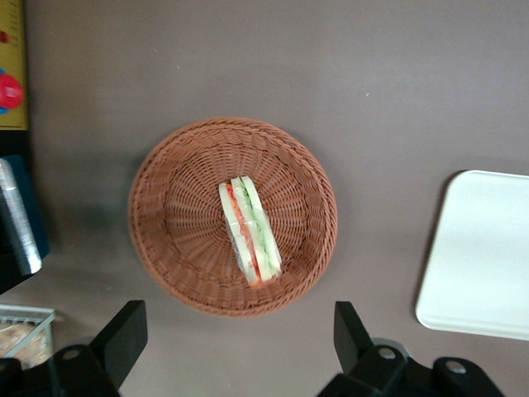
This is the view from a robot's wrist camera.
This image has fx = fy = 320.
In the hand cam, gripper up or down to aim squarely at the basket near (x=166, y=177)?
=> Up.
